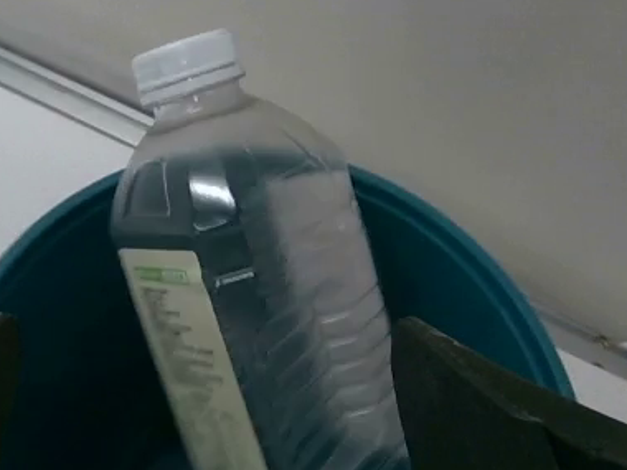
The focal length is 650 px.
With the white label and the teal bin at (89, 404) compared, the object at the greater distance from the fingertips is the teal bin.
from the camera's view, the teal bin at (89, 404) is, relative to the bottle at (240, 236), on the left.
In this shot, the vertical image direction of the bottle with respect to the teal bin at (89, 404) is up.
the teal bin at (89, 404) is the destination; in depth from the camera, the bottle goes farther
